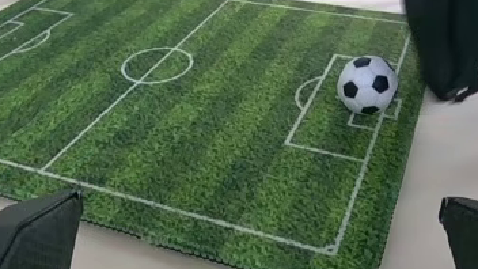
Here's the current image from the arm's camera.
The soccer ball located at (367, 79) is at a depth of 19.7 cm.
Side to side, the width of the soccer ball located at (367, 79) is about 2.2 cm.
